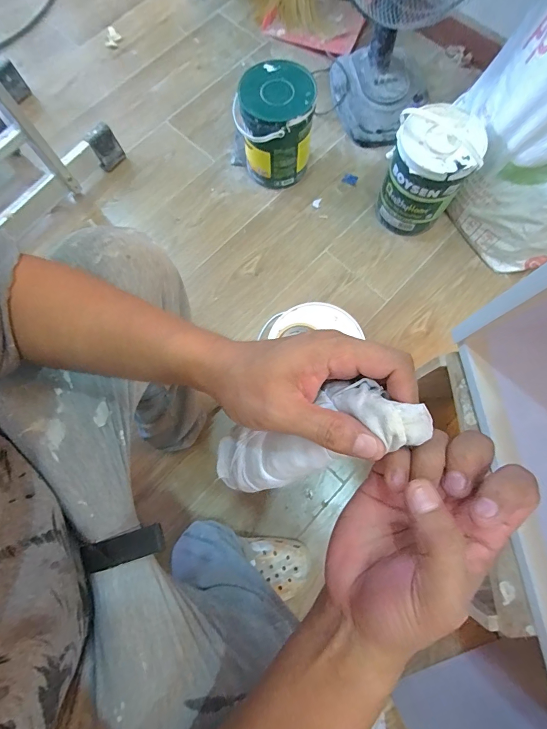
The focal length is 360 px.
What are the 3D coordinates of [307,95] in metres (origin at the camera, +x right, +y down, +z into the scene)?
(0.074, -0.580, 0.771)

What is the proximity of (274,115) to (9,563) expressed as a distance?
875 millimetres

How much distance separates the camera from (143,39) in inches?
42.56

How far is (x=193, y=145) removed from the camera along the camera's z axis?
97.2 centimetres

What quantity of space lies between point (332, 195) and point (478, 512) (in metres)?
0.94

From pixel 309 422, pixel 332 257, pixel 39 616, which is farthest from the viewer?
pixel 332 257

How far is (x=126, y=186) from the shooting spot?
0.96 meters

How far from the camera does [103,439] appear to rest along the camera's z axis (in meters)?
0.37

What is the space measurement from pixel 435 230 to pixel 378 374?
86.5 cm

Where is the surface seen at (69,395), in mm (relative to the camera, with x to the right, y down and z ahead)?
(-208, 32, 365)

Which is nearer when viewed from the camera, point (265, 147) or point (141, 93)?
point (265, 147)

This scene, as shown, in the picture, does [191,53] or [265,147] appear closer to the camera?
[265,147]

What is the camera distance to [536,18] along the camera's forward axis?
26.44 inches

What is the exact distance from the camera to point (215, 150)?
38.30 inches

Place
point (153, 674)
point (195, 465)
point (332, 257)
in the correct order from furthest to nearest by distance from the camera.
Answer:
1. point (332, 257)
2. point (195, 465)
3. point (153, 674)

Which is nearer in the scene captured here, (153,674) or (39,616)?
(39,616)

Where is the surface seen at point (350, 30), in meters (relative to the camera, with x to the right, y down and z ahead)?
(0.224, -0.969, 1.039)

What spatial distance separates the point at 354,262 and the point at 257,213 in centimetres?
28.3

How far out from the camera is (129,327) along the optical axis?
0.27m

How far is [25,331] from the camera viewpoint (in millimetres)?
293

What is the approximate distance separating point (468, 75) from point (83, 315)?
1300 mm

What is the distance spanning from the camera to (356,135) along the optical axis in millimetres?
973

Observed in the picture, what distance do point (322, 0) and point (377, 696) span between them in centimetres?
161.1
